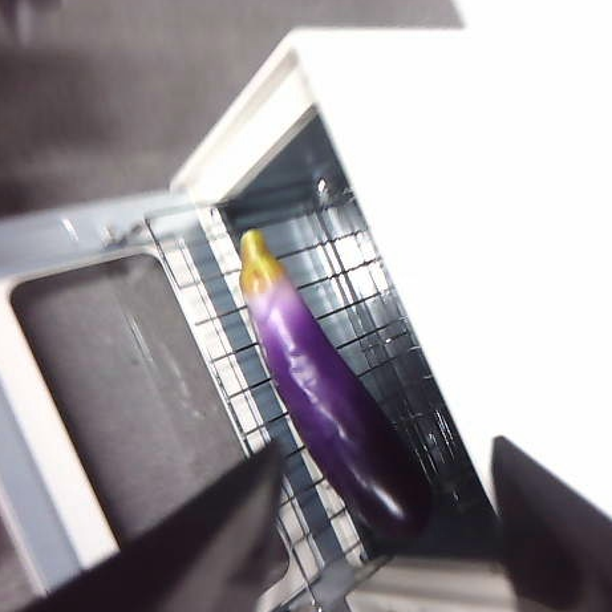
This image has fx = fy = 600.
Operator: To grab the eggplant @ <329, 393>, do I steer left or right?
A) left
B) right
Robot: A
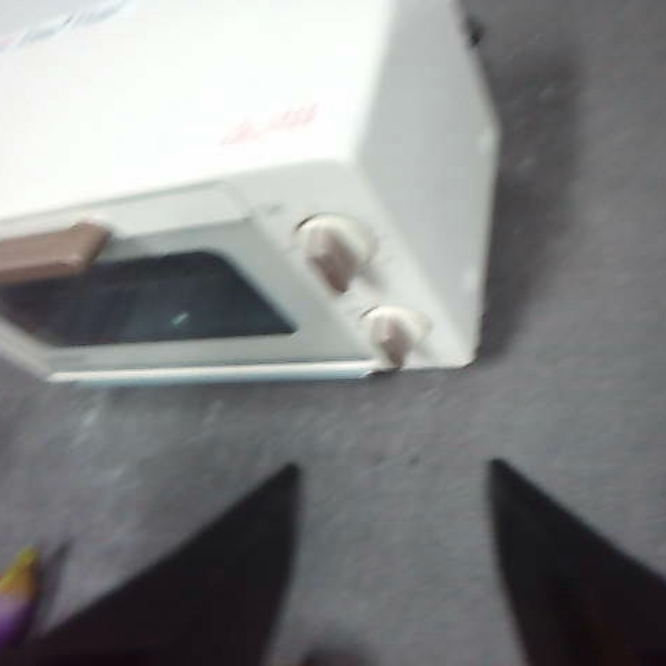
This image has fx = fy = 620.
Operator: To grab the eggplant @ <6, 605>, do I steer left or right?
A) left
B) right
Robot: A
